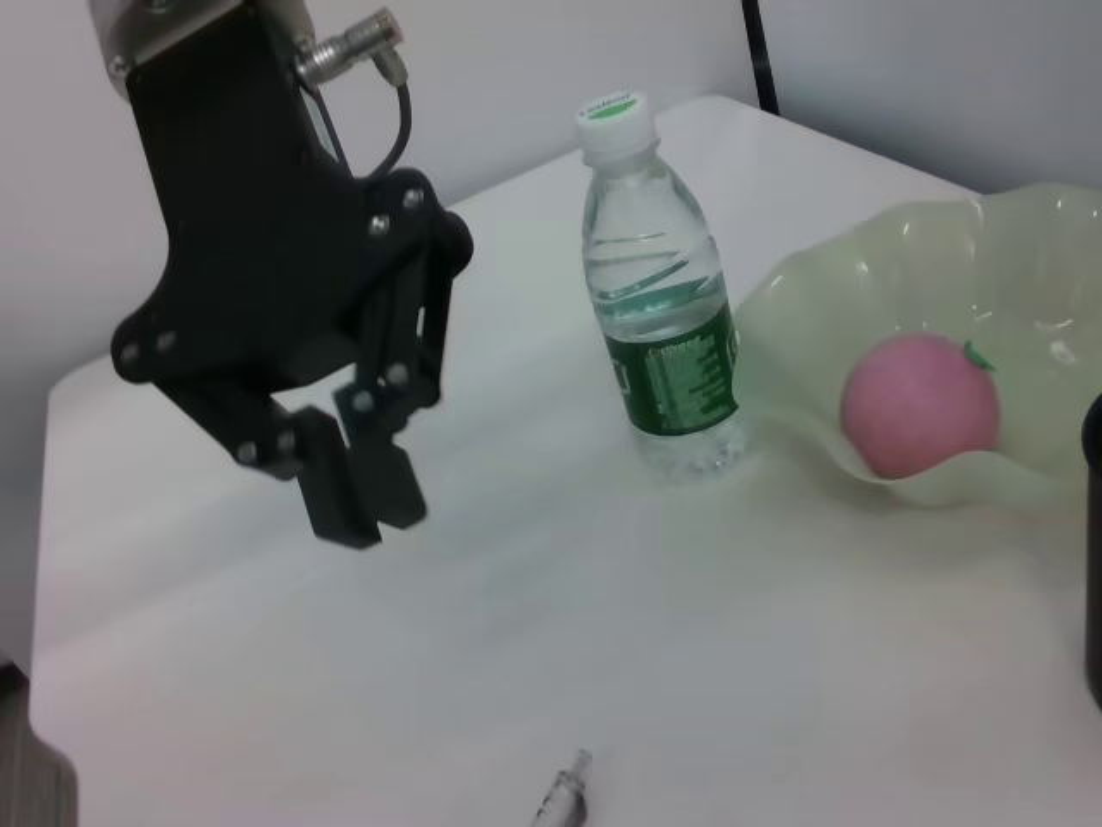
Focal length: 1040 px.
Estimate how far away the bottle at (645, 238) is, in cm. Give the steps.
Real span ≈ 18.0 cm
Edge pixels: (614, 94), (698, 476)
Span in the image = √((698 − 614)² + (476 − 94)²) = 391 px
Distance from the camera = focal length × real span ÷ span in the image = 1040 × 18.0 ÷ 391 = 47.9 cm
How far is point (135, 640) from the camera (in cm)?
52.1
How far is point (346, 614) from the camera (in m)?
0.49
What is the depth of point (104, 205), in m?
0.78
